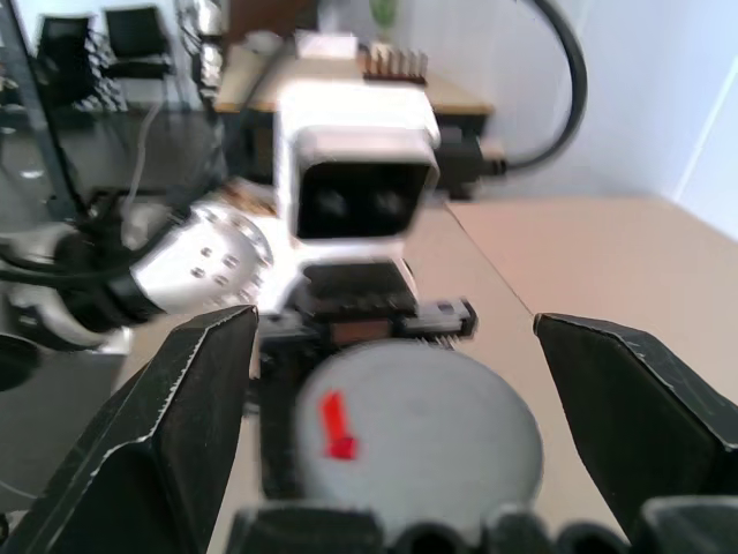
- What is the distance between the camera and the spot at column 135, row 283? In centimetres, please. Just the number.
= 23
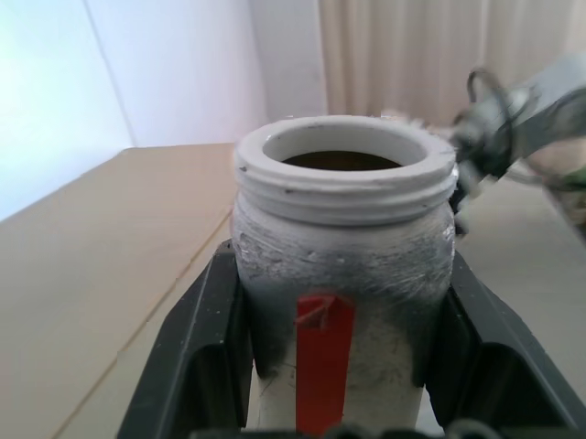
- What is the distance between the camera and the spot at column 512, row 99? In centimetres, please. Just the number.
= 31
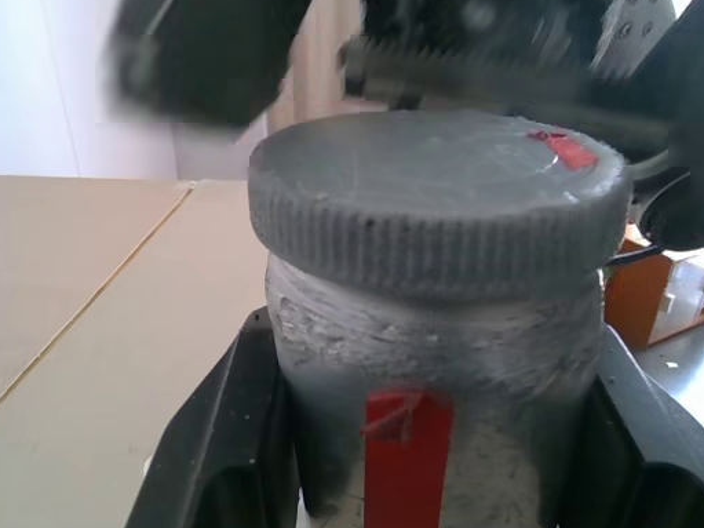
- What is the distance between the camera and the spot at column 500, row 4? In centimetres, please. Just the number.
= 9
